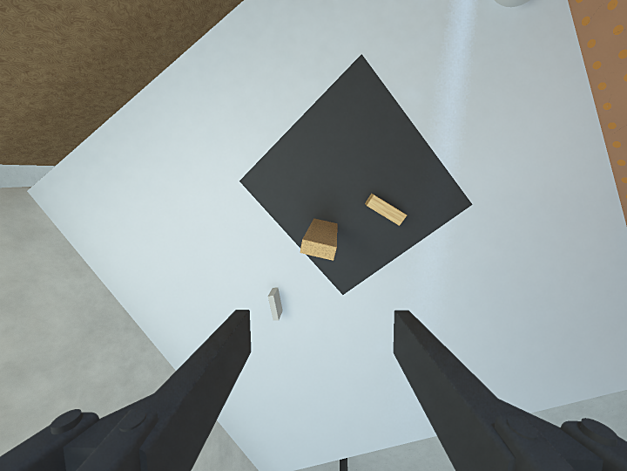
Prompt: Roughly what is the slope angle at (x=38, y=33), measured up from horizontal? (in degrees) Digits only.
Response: 90

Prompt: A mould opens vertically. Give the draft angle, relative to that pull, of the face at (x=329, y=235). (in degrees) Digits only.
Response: 0

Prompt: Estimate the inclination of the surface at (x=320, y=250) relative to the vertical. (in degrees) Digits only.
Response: 90

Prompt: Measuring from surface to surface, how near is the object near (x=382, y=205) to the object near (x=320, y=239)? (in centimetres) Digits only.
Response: 7.1

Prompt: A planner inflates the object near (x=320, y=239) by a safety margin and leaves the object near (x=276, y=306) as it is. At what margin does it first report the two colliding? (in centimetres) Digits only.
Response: 17.5

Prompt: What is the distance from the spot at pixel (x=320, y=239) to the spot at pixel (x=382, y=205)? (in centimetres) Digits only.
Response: 16.1

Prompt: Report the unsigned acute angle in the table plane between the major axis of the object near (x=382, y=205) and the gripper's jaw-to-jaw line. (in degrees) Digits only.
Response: 31

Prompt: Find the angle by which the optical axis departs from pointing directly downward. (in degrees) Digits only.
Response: 17

